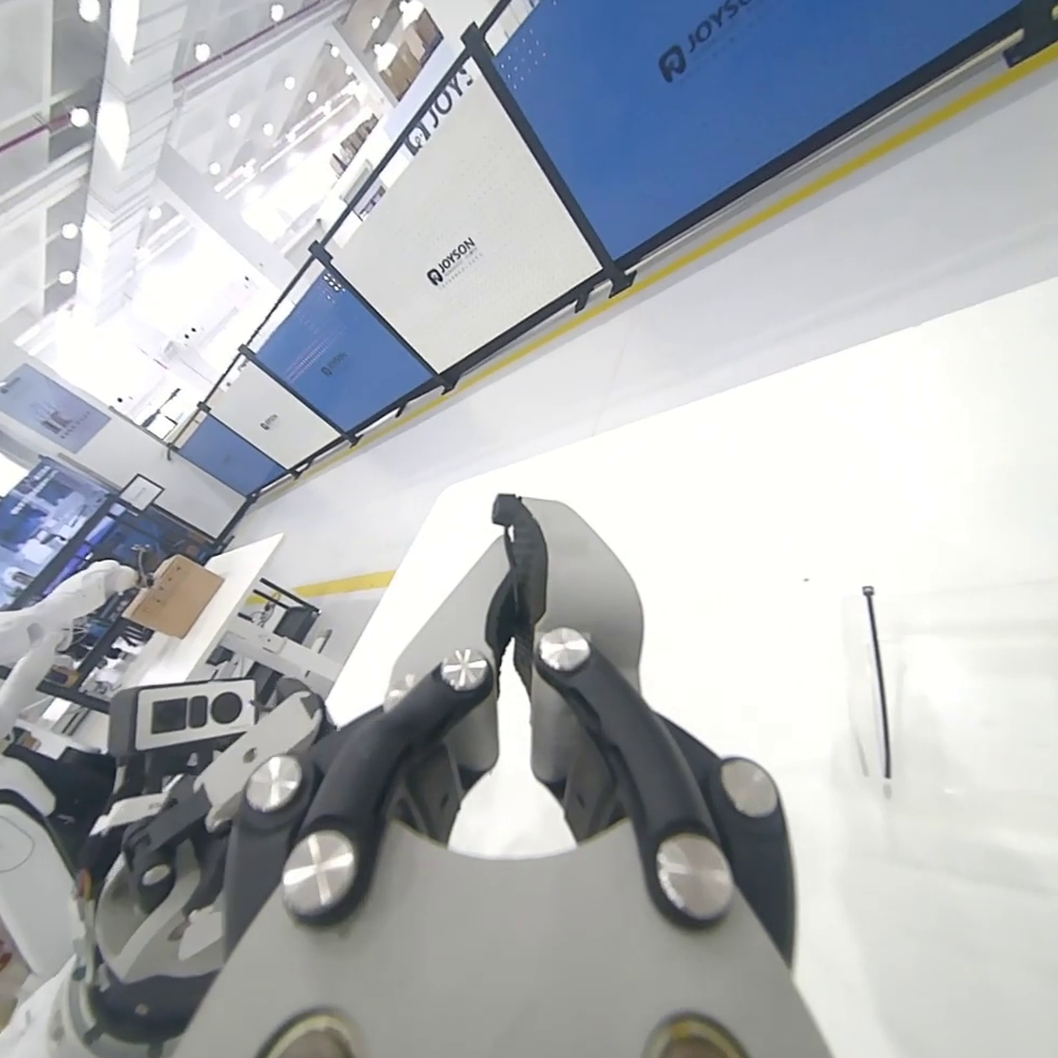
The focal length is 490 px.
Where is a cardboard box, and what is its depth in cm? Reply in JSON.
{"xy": [180, 592], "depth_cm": 157.7}
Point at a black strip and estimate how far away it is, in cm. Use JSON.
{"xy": [471, 37], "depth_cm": 181.9}
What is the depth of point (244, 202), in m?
4.339
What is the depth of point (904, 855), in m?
0.213
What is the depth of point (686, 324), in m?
1.820
